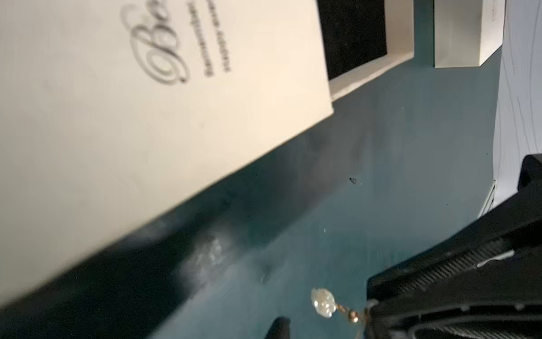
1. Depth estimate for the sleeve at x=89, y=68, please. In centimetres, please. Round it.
The sleeve at x=89, y=68 sits 5 centimeters from the camera.
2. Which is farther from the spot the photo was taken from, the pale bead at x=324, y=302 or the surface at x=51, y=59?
Between the pale bead at x=324, y=302 and the surface at x=51, y=59, the more distant from the lens is the pale bead at x=324, y=302.
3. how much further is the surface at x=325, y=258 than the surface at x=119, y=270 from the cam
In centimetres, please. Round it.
Taking the surface at x=119, y=270 as the reference, the surface at x=325, y=258 is farther away by 7 centimeters.
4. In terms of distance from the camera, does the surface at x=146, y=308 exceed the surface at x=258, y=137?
Yes
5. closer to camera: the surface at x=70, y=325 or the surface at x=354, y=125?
Of the surface at x=354, y=125 and the surface at x=70, y=325, the one nearer the lens is the surface at x=70, y=325.
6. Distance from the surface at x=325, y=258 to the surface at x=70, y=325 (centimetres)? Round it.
The 3D distance between the surface at x=70, y=325 and the surface at x=325, y=258 comes to 11 centimeters.
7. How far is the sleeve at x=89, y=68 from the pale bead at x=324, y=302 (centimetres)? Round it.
A straight line from the sleeve at x=89, y=68 to the pale bead at x=324, y=302 would be 11 centimeters long.
